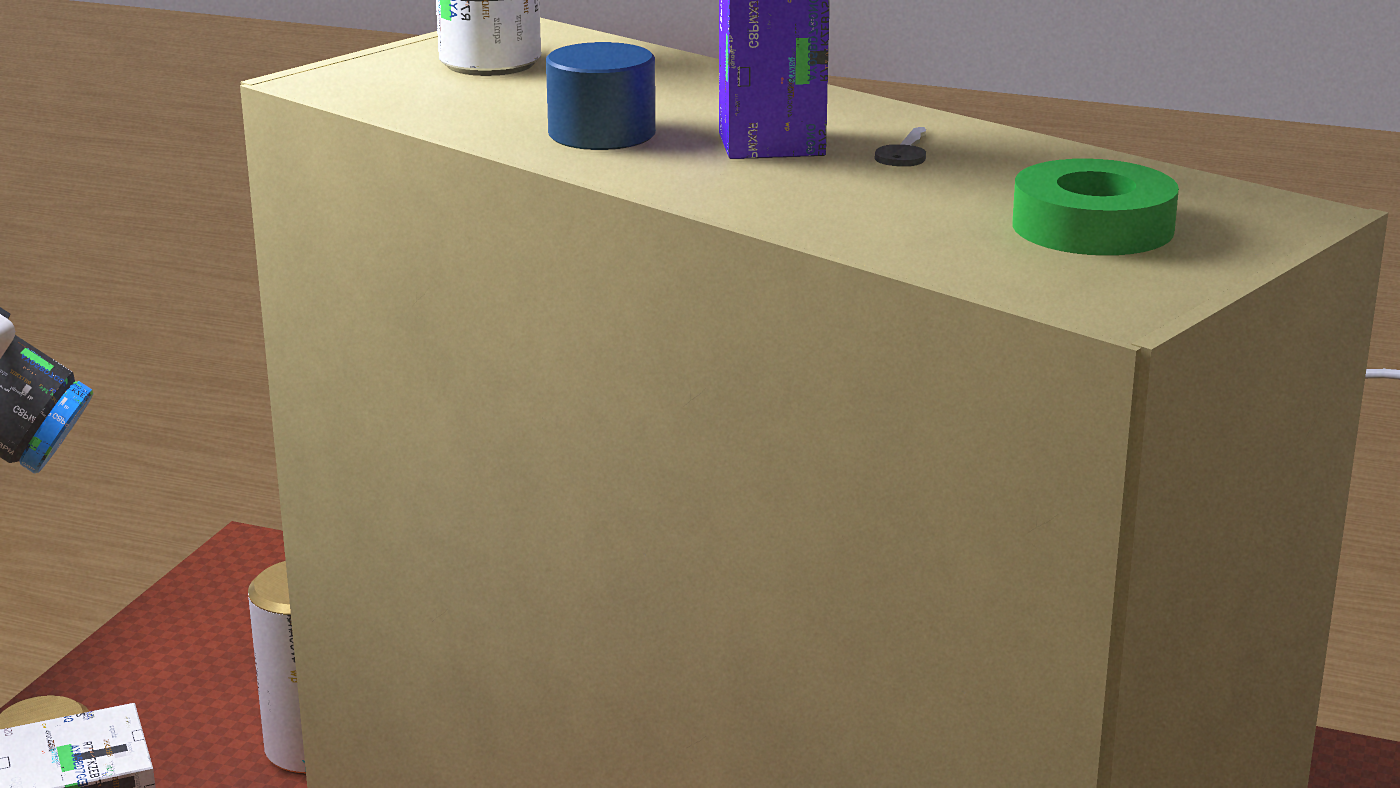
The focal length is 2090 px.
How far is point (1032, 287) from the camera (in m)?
0.803
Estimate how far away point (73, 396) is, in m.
1.466
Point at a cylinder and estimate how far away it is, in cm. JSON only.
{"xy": [601, 95], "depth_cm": 94.8}
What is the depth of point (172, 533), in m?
3.394
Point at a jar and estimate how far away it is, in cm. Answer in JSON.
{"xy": [36, 405], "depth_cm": 144.8}
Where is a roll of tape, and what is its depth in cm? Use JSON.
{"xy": [1095, 206], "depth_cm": 83.1}
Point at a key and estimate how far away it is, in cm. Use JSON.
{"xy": [903, 151], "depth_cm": 94.7}
